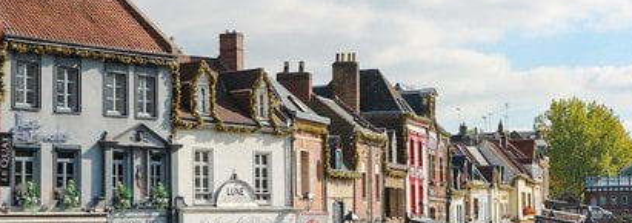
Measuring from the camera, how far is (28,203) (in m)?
33.8

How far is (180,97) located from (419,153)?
22201mm

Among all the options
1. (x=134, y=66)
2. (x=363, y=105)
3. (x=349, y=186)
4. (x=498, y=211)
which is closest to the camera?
(x=134, y=66)

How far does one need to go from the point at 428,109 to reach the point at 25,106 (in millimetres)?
31079

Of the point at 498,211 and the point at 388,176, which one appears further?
the point at 498,211

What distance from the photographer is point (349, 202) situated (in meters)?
50.0

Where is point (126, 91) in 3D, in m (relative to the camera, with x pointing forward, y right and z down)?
(37.38, -5.22, -0.55)

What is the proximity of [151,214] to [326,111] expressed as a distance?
15.3 meters

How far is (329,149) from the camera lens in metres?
48.0

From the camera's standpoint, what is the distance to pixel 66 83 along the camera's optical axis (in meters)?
35.8

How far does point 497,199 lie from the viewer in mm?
79011

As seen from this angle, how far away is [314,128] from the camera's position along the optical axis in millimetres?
46270

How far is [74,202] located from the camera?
3504cm

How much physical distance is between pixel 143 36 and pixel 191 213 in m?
5.31

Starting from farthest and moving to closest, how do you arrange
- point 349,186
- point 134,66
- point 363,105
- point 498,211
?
point 498,211
point 363,105
point 349,186
point 134,66

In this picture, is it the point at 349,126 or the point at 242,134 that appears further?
the point at 349,126

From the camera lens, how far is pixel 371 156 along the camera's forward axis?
5303 centimetres

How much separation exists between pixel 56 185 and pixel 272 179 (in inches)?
371

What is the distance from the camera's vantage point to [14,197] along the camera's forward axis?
3374 centimetres

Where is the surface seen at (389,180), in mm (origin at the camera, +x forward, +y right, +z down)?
(55174, 3027, 2838)

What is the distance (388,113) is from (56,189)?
24.8 metres

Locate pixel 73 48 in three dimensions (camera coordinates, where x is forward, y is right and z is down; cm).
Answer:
(3549, -635, -165)

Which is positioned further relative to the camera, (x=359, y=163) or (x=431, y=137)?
(x=431, y=137)
